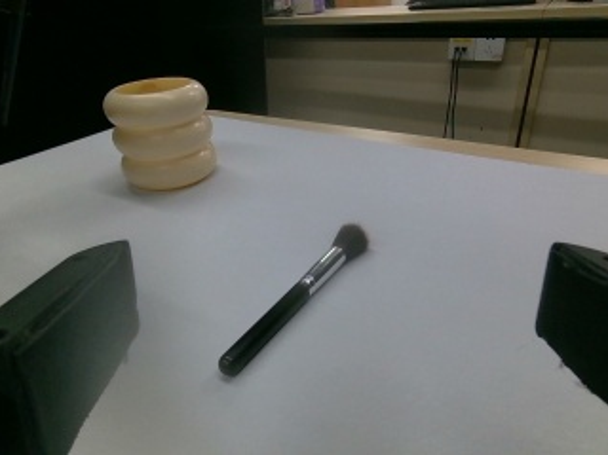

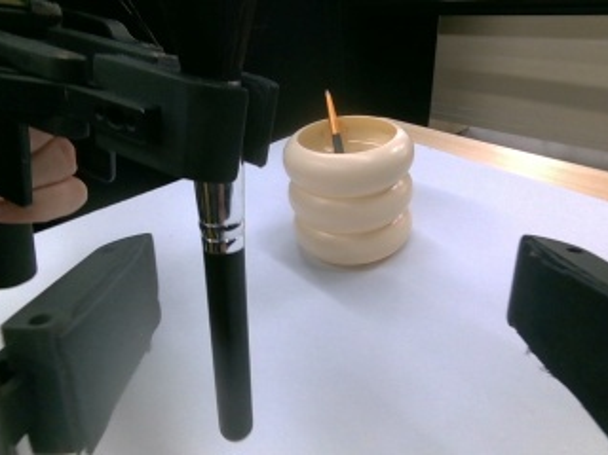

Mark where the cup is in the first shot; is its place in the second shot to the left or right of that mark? right
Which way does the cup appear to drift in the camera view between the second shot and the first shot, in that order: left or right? left
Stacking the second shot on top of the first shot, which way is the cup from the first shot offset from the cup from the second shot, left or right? left
